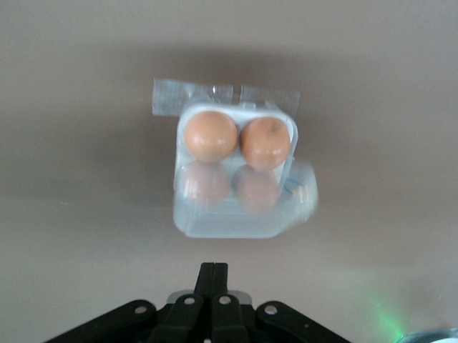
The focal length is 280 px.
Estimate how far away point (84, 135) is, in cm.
24.2
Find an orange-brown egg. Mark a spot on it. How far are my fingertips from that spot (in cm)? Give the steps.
Where the fingertips would meet: pixel (213, 279), depth ~ 16.4 cm
Orange-brown egg: pixel (256, 187), depth ~ 24.7 cm
Ahead = object depth - fingertip depth = 24.7 - 16.4 = 8.3 cm
Right of the fingertips ~ 3.3 cm
Down from the fingertips ~ -5.1 cm
Distance = sqrt(ahead**2 + right**2 + down**2) = sqrt(8.3**2 + 3.3**2 + (-5.1)**2) = 10.3 cm
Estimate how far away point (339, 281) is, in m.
0.44
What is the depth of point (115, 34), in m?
0.21
